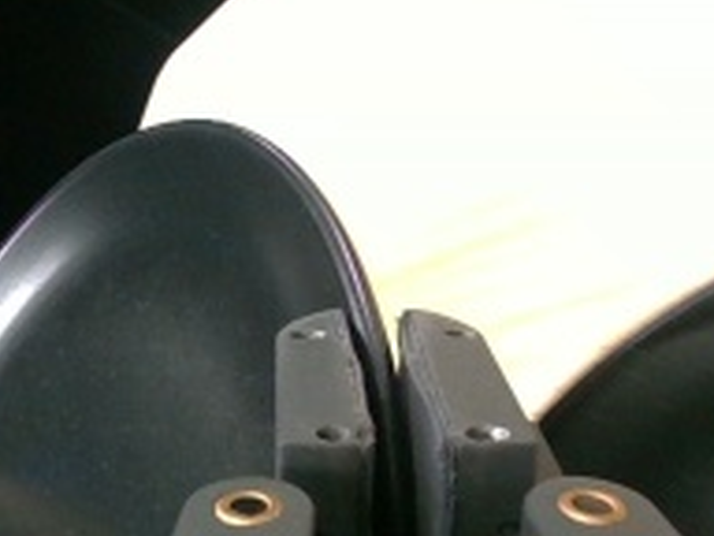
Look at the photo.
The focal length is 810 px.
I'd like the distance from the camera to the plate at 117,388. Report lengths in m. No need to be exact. About 0.19 m.
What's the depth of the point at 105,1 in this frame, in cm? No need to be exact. About 133 cm.
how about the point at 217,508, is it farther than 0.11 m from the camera No.
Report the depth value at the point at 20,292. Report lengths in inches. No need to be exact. About 9 in.
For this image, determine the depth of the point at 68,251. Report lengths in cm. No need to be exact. About 22 cm.
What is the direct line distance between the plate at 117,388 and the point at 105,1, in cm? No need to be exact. About 128 cm.
